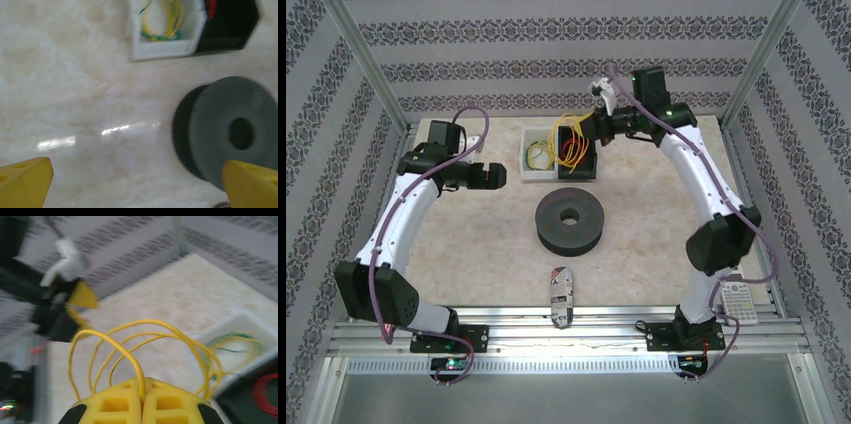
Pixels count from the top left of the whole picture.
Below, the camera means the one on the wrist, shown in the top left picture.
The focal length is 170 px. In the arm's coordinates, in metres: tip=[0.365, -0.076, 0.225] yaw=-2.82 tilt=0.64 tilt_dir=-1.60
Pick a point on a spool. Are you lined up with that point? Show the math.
Spool: pixel (234, 130)
Where the gripper would land if lowered vertically: (106, 141)
Error right in the image: about 0.242 m
Error up in the image: about 0.020 m
Image right, in the arm's axes = (cos(yaw), sin(yaw)) = (cos(-2.82), sin(-2.82)) = (-0.949, -0.316)
Image up, in the arm's axes = (-sin(yaw), cos(yaw)) = (0.316, -0.949)
Move = error right * image right + error up * image up = 0.242 * (-0.949, -0.316) + 0.020 * (0.316, -0.949) = (-0.223, -0.095) m
Target = tip + move = (0.365, -0.076) + (-0.223, -0.095) = (0.142, -0.171) m
Length of the move = sqrt((-0.223)^2 + (-0.095)^2) = 0.242 m
Lined up (within 0.02 m)? 0.242 >= 0.02, so no
